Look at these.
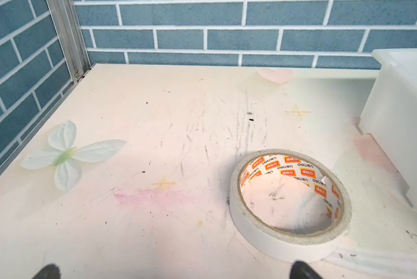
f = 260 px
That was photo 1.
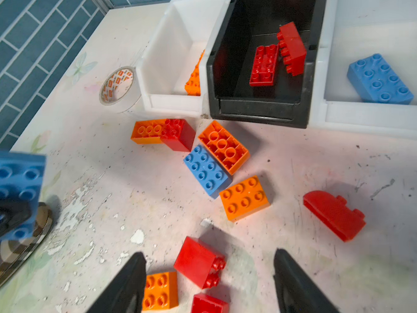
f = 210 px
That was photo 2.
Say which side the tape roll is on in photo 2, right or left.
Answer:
left
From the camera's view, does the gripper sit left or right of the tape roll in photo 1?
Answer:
left
